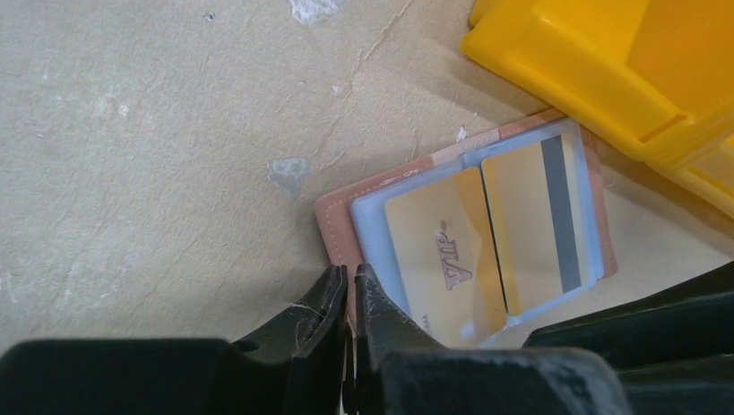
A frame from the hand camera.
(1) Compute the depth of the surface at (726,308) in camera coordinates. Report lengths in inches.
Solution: 4.4 in
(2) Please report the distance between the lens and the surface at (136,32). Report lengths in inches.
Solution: 5.4 in
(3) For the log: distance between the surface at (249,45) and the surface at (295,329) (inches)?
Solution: 4.6 in
